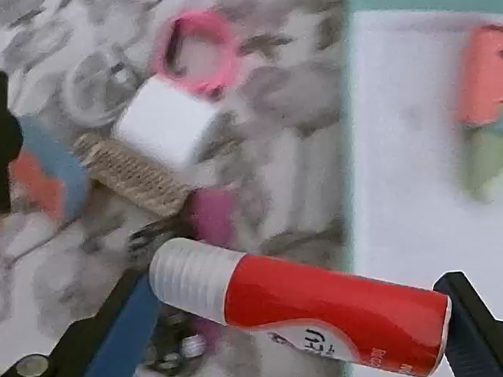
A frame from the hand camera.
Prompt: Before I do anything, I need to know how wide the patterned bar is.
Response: 25 mm

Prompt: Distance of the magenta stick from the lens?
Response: 217 mm

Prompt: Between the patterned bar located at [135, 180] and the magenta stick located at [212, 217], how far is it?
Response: 46 mm

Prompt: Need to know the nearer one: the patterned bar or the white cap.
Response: The white cap

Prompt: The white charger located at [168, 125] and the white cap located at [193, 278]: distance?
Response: 132 mm

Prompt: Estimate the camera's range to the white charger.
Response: 221 mm

